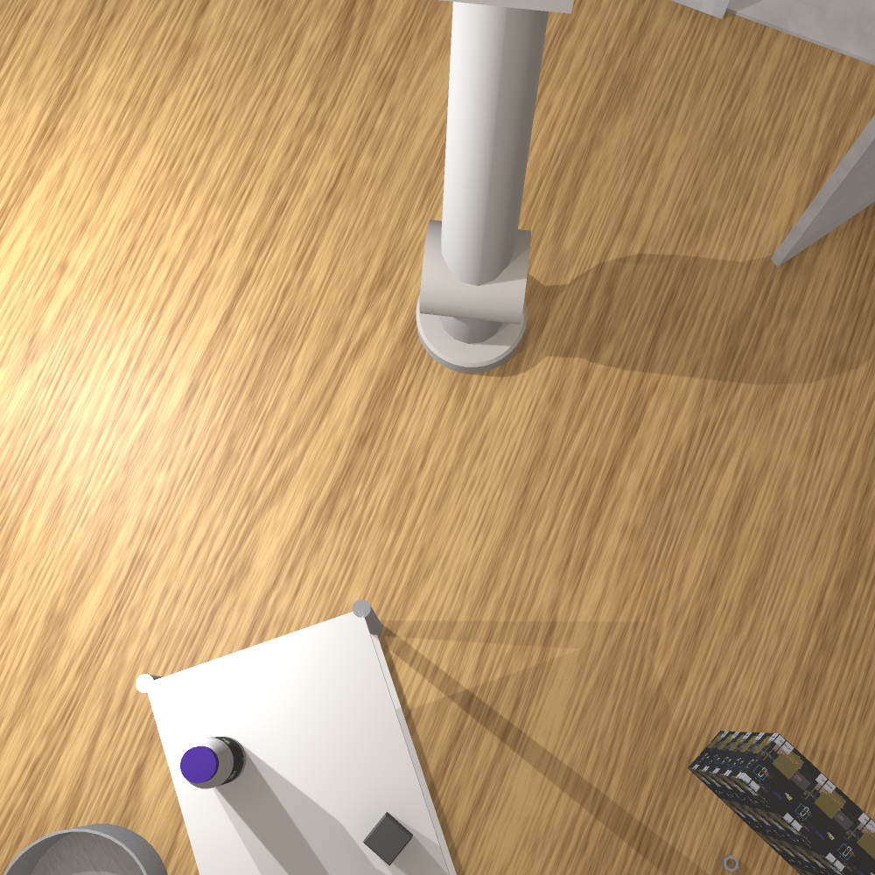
| point-to-point distance pixel x=550, y=28–the bottle located at x=213, y=761 (meters) | 1.05 |
| front-most of the bottle located at x=213, y=761, pixel x=550, y=28 | bottle located at x=213, y=761 |
| 3D dist pixel x=683, y=803 to the cube located at x=388, y=838 (meters) | 0.44 |
| depth reading for the cube located at x=388, y=838 (meters) | 1.10 |
